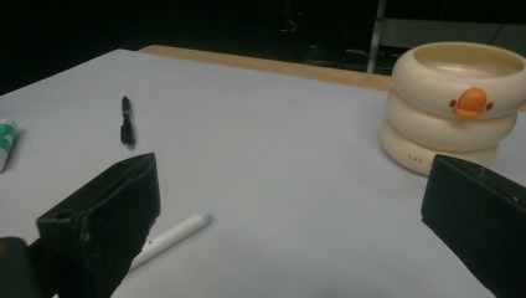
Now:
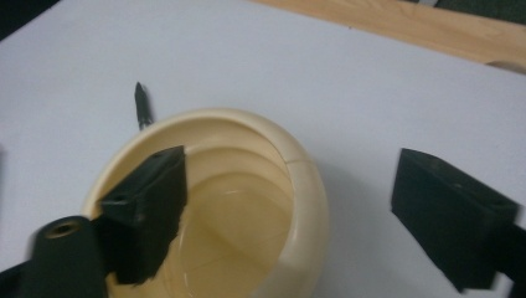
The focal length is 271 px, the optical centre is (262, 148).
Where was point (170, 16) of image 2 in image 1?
[151, 70]
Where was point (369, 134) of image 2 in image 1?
[260, 109]
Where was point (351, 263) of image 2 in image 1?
[239, 157]
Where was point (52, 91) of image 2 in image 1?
[64, 104]
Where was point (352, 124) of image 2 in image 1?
[252, 106]
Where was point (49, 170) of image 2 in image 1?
[56, 137]
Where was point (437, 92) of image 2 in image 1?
[301, 92]
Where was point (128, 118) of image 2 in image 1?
[115, 112]
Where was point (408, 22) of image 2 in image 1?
[297, 71]
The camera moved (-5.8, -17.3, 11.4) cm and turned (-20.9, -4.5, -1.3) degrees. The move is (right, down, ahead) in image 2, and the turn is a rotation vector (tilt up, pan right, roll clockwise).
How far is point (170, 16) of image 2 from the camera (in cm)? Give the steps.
Match in image 1: (151, 70)
Lens distortion: small
Corrected for the turn = (151, 70) rotated by (20.9, 4.5, 1.3) degrees = (159, -54)
Shift in y = -54 - 16 = -70 px
Pixels from centre = -54 - 148 = -202 px
Depth = (focal length * move down - pixels from centre * move ahead) / shift = (271 * (-17.3) - (-202) * 11.4) / (-70) = (-4688.3 - (-2302.8)) / (-70) = -2385.5 / (-70) = 34.1 cm
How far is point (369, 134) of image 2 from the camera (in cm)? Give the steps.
Match in image 1: (260, 109)
Lens distortion: small
Corrected for the turn = (260, 109) rotated by (20.9, 4.5, 1.3) degrees = (285, -3)
Shift in y = -3 - 134 = -137 px
Pixels from centre = -3 - 148 = -151 px
Depth = (focal length * move down - pixels from centre * move ahead) / shift = (271 * (-17.3) - (-151) * 11.4) / (-137) = (-4688.3 - (-1721.4)) / (-137) = -2966.9 / (-137) = 21.7 cm
